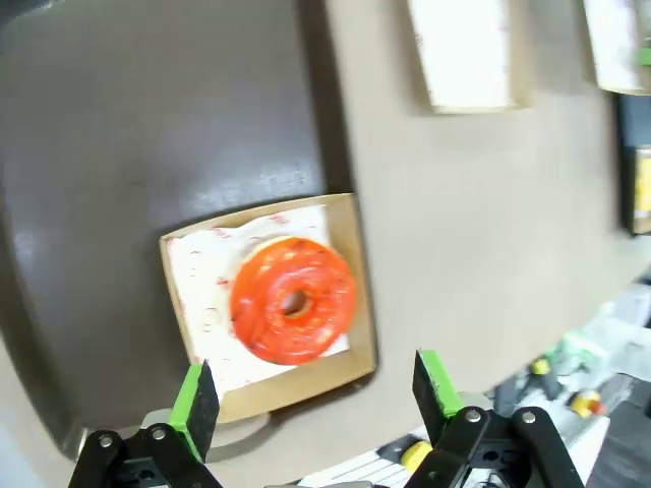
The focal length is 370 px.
In three-dimensional space, how far apart are the surface at <601, 256> and the glossy red donut located at <294, 300> in cm? Just the number.
49.4
For this image, determine the depth of the surface at <195, 282>. Answer in cm. Just the number.
23.2
Which one's further back, the surface at <489, 126> or the surface at <186, 194>?
surface at <489, 126>
I want the one farther from the camera, the glossy red donut located at <294, 300> or the surface at <601, 256>.
surface at <601, 256>
how far away is the surface at <55, 114> from the camera in this shot
Answer in cm. Just the number.
19.8
Check whether the surface at <152, 55> lies at a greater depth than the surface at <296, 374>.
No.
Give me the direct distance from the surface at <186, 194> to the surface at <489, 126>. Answer in cm. Just the number.
28.7
